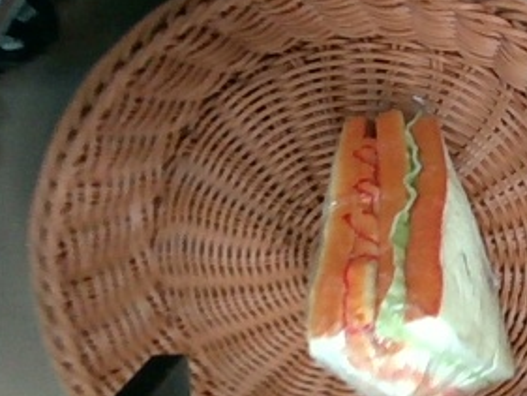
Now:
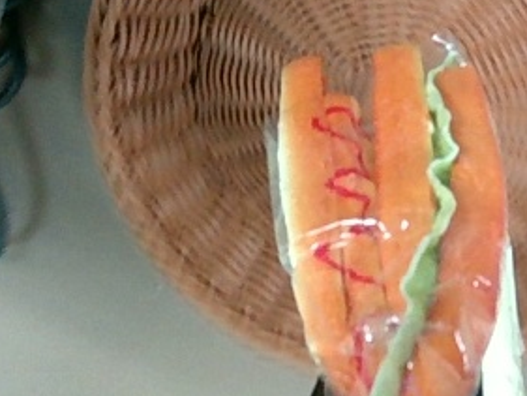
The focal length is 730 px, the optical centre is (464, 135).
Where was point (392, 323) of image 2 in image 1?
moved
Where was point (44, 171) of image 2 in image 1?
out of view
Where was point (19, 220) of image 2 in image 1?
out of view
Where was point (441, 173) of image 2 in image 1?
moved
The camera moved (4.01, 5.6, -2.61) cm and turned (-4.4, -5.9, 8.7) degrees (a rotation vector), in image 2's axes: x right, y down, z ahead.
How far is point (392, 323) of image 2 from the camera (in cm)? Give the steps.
Same point in image 1: it moved, so can't triangulate
Depth by eye ≈ 13.0 cm
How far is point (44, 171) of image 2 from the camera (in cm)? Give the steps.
Same point in image 1: out of view, so can't triangulate
Depth by eye ≈ 44.2 cm
